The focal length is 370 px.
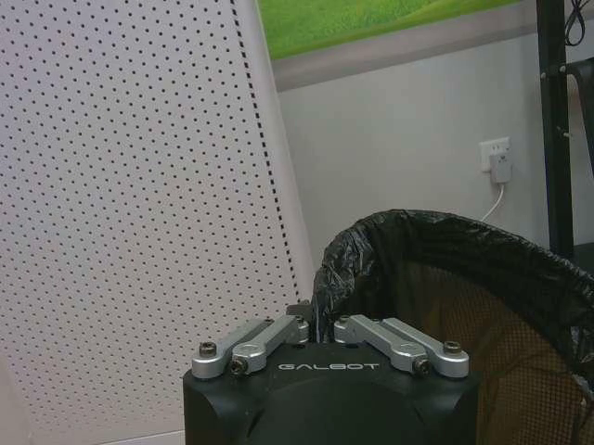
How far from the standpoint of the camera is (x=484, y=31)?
0.967 meters

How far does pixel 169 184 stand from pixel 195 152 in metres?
0.063

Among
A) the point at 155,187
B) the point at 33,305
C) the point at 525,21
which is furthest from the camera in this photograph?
the point at 525,21

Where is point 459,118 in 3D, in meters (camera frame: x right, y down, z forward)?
(0.453, -0.311, 1.022)

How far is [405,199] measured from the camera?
3.547 ft

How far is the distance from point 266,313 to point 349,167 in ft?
1.981

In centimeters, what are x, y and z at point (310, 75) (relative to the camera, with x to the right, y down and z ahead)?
(3.2, -42.3, 100.5)

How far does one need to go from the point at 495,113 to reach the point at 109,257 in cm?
102.6

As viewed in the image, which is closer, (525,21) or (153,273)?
(153,273)

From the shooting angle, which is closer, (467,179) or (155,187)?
(155,187)

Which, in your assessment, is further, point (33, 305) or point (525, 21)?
point (525, 21)

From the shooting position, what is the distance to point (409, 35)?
38.36 inches

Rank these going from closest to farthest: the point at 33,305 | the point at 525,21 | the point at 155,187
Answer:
1. the point at 155,187
2. the point at 33,305
3. the point at 525,21

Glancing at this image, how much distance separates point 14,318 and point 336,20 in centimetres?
97.9

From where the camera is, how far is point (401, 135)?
40.86 inches

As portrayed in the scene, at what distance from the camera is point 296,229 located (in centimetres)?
57.5

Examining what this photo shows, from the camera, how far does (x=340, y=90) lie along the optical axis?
1012 mm

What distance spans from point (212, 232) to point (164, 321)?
17.1cm

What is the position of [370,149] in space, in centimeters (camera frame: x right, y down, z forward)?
(20.7, -22.7, 104.9)

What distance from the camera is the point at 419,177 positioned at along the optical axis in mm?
1064

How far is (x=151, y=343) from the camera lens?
598 millimetres

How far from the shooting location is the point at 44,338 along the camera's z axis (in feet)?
1.959

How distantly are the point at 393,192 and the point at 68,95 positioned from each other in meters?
0.834
